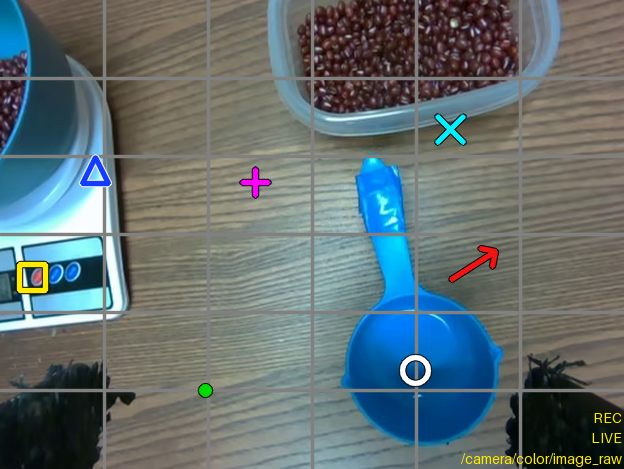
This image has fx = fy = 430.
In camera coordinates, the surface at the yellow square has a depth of 0.323m.
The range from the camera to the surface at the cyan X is 0.304m.
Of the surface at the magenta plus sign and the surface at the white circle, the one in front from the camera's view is the surface at the white circle.
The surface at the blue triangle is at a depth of 0.317m.
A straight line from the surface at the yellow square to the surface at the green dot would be 0.158m long.
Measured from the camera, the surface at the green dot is 0.316m away.
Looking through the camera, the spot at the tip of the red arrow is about 0.294m away.
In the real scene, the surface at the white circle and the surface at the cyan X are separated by 0.170m, point to point.
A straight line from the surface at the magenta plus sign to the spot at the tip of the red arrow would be 0.180m long.
